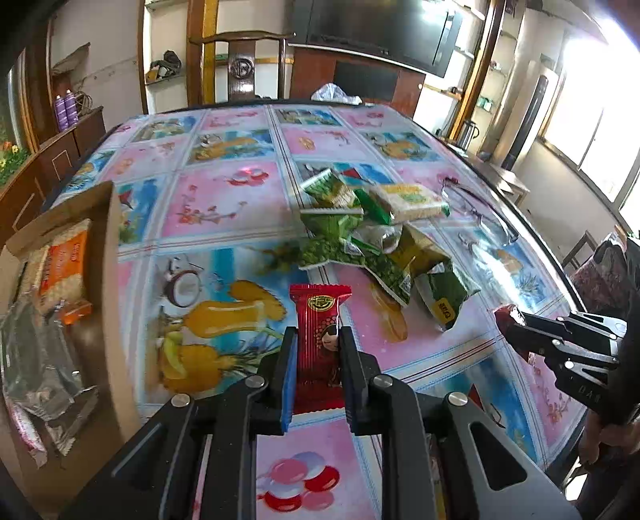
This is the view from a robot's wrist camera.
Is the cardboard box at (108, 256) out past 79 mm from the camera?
Yes

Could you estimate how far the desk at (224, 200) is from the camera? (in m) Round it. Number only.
0.24

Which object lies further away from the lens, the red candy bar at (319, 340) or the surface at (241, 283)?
surface at (241, 283)

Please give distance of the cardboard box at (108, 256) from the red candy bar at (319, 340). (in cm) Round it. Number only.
19

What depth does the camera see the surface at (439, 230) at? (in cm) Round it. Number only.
26

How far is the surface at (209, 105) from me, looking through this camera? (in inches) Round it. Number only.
19

